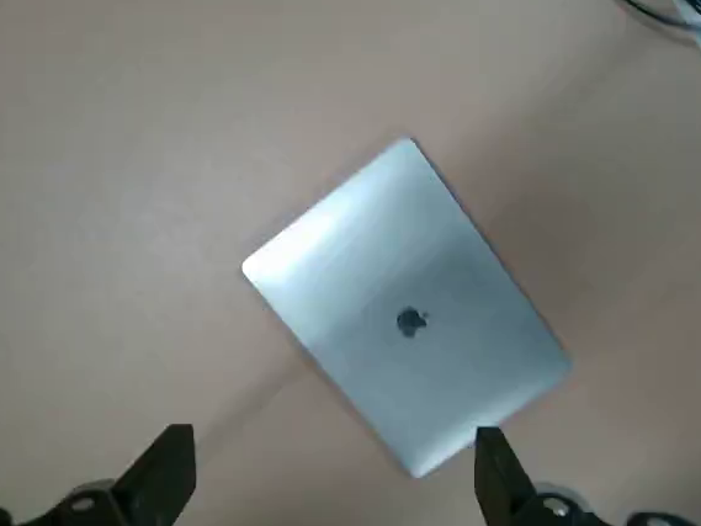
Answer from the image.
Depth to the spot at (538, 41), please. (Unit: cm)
~45.9 cm
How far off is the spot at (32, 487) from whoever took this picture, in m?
~0.527 m
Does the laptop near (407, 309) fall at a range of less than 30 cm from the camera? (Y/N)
N
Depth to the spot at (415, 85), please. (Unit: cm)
~46.5 cm
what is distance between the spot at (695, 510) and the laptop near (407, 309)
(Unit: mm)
~425 mm
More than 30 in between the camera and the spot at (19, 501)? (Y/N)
N
